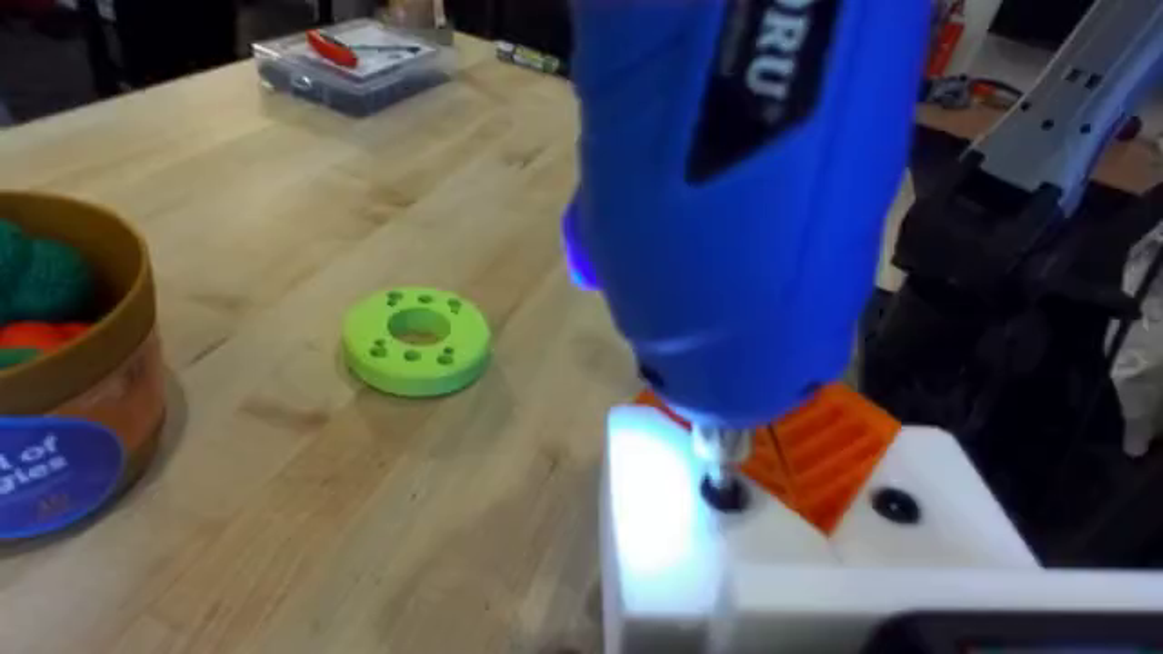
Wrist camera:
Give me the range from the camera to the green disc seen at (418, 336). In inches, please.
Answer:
Looks like 16.6 inches.
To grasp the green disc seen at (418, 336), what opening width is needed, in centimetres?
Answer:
I'd say 8.4 centimetres.
